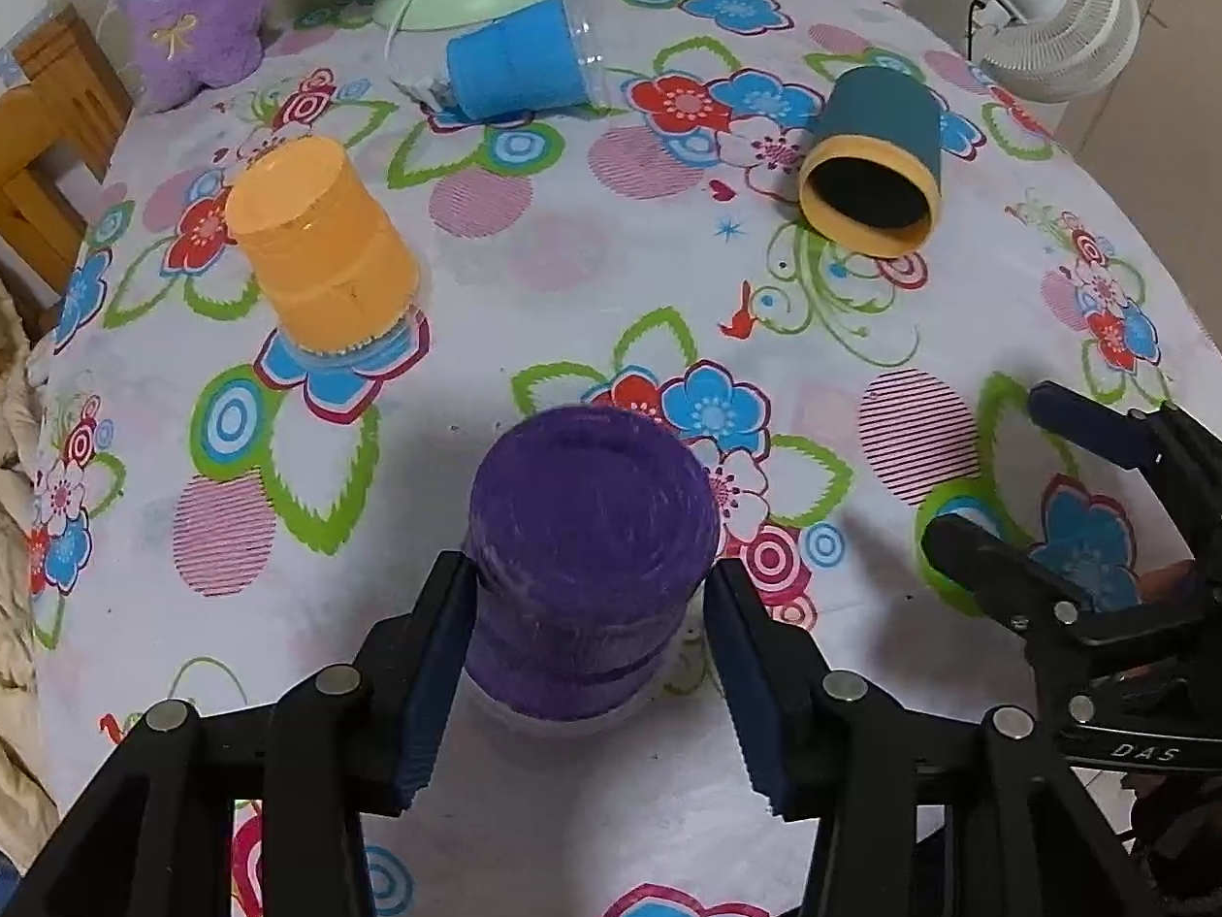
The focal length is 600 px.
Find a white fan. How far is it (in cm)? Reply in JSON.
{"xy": [1026, 48], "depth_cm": 50.6}
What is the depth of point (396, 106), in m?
0.337
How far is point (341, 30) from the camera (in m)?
0.410
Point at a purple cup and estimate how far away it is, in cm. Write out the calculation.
Pixel: (590, 539)
Edge pixels: (465, 551), (703, 577)
Size in pixels = √((703 − 465)² + (577 − 551)²) = 239 px
Real size ≈ 4.8 cm
Depth = focal length × real size ÷ size in pixels = 600 × 4.8 ÷ 239 = 12.1 cm
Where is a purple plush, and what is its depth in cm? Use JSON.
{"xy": [191, 4], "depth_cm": 31.9}
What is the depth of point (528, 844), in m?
0.158
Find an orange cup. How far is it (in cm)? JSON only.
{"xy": [332, 262], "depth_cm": 20.4}
